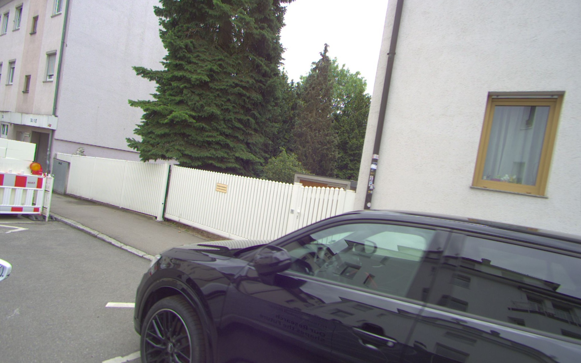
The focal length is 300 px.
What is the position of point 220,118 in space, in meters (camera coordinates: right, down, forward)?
(-2.20, -2.12, 9.22)

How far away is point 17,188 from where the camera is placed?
22.8ft

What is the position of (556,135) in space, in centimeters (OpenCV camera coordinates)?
(352, -69, 397)

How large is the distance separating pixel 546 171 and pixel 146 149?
8.89 meters

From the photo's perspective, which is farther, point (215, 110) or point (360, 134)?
point (360, 134)

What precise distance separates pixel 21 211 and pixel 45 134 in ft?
30.8

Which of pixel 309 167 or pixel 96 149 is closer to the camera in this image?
pixel 96 149

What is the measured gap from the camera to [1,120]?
14165 millimetres

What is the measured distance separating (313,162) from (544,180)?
15.1 metres

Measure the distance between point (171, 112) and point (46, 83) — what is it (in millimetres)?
8702

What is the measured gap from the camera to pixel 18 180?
689 cm

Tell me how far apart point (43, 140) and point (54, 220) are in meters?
9.89

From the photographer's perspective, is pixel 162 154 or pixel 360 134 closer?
pixel 162 154

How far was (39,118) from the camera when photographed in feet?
42.3

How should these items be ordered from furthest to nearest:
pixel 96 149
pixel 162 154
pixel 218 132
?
1. pixel 96 149
2. pixel 218 132
3. pixel 162 154

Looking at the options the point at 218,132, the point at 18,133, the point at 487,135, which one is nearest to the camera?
the point at 487,135

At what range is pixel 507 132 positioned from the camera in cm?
444

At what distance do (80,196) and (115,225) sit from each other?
17.4ft

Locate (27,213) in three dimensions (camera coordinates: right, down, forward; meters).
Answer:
(-6.35, 0.55, 7.17)

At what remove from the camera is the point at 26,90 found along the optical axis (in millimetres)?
14884

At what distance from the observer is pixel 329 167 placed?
1897 cm

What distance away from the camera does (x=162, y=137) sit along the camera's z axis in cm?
894

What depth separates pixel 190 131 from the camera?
8911 mm
